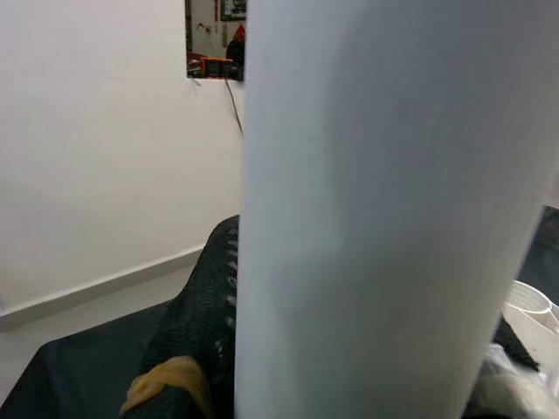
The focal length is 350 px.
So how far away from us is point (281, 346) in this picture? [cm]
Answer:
~6.1cm
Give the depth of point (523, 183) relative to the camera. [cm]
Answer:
~5.1cm
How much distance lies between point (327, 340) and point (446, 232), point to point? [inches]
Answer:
~1.0in
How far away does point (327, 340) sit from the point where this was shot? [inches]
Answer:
~2.3in
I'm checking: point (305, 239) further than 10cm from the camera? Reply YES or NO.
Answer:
NO
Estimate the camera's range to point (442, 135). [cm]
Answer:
~4.8cm
